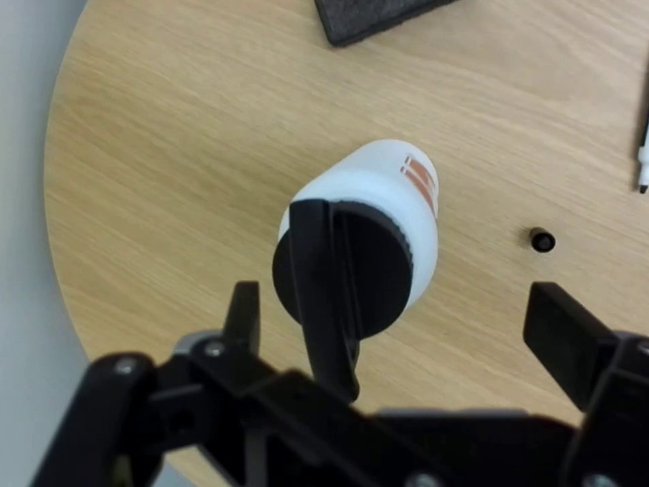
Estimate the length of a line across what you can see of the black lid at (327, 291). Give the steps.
Actual size ~ 6.5 cm
Endpoints: (272, 273), (398, 315)
Size in pixels = sqrt((398 - 272)**2 + (315 - 273)**2) = 133 px
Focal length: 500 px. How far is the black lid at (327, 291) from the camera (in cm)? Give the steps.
Distance from the camera = focal length * actual size / size in pixels = 500 * 6.5 / 133 = 24.4 cm
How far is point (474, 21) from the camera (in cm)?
39.8
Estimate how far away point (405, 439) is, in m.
0.078
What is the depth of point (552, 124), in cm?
40.4
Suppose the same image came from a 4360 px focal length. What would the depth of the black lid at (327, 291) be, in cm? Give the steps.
Distance from the camera = focal length * actual size / size in pixels = 4360 * 6.5 / 133 = 213.1 cm
